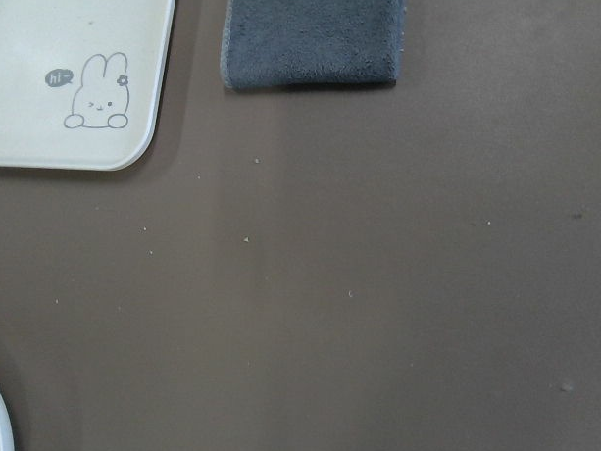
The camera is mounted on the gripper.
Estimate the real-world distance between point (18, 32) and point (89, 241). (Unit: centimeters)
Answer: 21.1
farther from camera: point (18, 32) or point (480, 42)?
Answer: point (18, 32)
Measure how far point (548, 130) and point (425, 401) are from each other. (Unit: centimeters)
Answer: 17.4
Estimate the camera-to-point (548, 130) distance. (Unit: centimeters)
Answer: 26.6
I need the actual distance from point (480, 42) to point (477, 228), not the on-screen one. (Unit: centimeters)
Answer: 12.0
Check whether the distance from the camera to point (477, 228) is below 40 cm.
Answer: yep
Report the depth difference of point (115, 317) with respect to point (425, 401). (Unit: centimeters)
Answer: 6.6
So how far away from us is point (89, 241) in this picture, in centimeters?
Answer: 34.4
